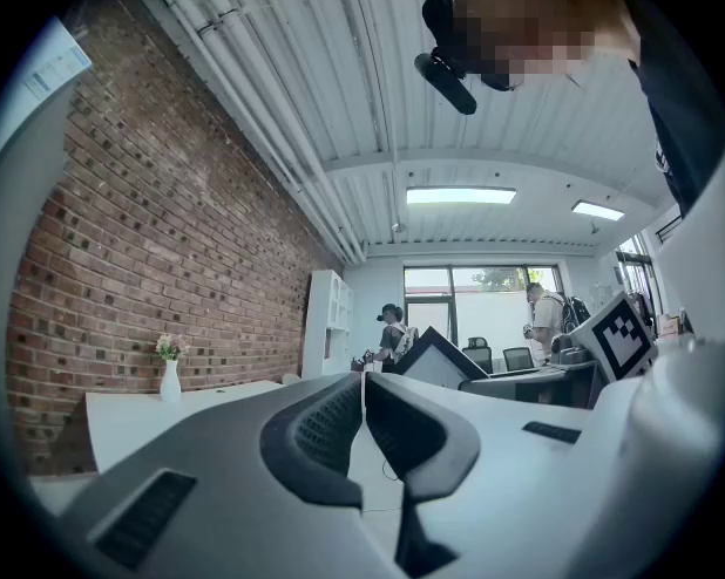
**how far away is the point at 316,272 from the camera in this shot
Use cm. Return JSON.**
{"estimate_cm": 222.2}

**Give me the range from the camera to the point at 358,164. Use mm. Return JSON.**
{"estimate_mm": 1657}

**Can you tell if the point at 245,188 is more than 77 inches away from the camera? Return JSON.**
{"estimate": false}

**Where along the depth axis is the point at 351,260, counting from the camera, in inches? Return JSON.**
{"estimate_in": 133.2}

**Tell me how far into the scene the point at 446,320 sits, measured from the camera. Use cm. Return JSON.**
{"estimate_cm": 328.8}

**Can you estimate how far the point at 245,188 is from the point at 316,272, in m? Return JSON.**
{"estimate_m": 1.257}

